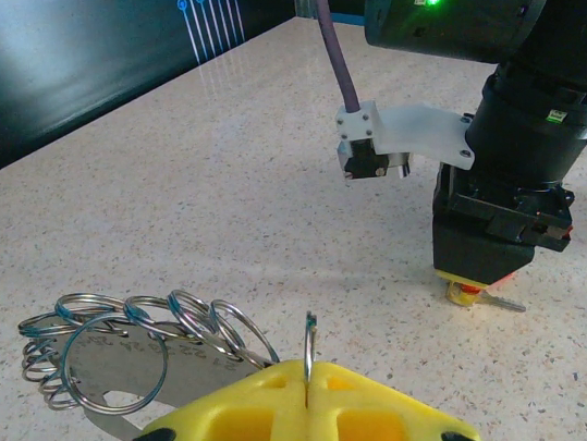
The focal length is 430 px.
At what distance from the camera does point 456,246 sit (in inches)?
9.85

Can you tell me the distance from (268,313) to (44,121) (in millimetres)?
443

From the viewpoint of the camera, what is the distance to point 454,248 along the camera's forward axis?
0.828 feet

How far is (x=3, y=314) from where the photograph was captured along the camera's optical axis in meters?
0.34

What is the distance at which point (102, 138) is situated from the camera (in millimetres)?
545

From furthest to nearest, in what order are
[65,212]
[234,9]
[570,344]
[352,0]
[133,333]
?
[352,0], [234,9], [65,212], [570,344], [133,333]

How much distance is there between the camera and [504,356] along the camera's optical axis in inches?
10.36

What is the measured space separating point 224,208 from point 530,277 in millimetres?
267

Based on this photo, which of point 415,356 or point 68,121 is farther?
point 68,121

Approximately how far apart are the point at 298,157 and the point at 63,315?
1.193 ft

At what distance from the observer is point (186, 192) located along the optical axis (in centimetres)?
43.7

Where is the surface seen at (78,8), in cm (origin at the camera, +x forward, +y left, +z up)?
(54.6, 27.4, 27.1)

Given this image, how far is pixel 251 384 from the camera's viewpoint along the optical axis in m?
0.08

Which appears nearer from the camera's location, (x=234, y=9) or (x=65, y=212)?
(x=65, y=212)

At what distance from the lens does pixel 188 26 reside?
0.68 meters

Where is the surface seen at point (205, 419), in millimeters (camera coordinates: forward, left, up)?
(66, 14, -31)

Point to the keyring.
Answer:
(309, 346)

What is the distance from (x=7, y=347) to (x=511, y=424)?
34.9cm
